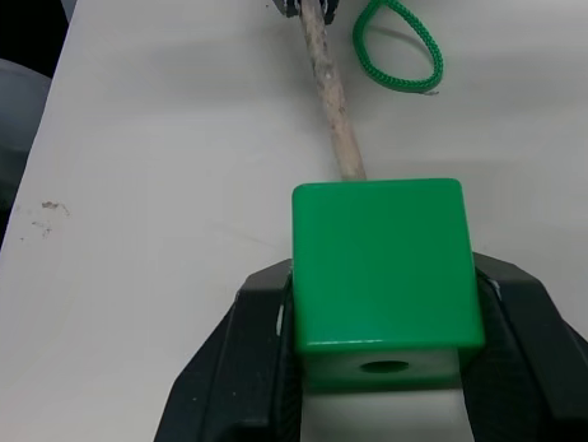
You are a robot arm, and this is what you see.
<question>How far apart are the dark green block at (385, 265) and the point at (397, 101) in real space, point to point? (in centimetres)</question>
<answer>Approx. 6.1 cm.</answer>
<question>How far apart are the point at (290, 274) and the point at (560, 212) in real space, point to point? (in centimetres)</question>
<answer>Approx. 6.3 cm.</answer>
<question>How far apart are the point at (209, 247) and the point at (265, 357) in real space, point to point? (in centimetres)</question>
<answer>Approx. 5.0 cm.</answer>
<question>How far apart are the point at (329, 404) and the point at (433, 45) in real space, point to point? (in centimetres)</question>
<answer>Approx. 9.4 cm.</answer>
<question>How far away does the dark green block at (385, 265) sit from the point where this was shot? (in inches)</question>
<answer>Approx. 3.0 in.</answer>
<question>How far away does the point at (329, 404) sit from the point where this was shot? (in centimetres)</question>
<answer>Approx. 9.0 cm.</answer>
